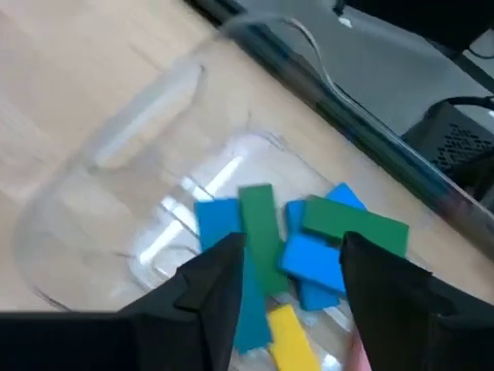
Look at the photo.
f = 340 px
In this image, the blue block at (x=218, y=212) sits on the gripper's left.
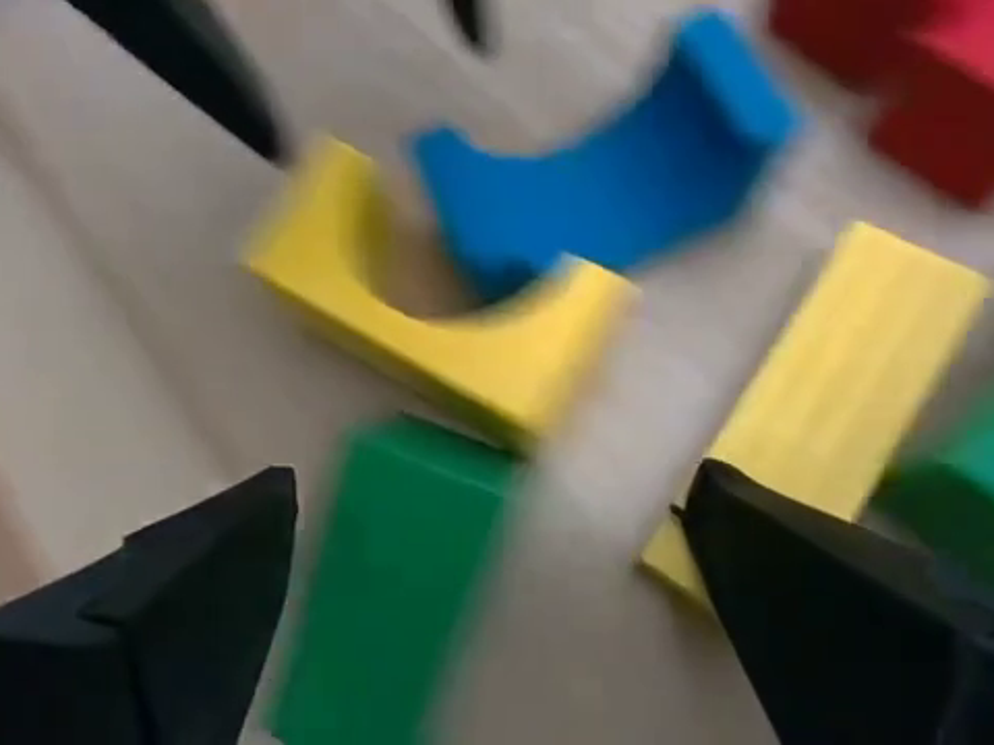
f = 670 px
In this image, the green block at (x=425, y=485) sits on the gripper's left.
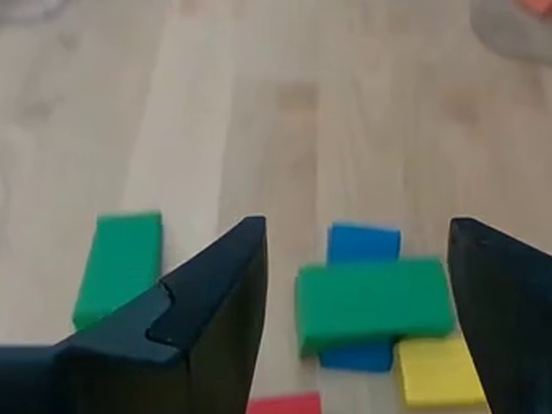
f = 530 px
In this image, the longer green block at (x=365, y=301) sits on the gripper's right.
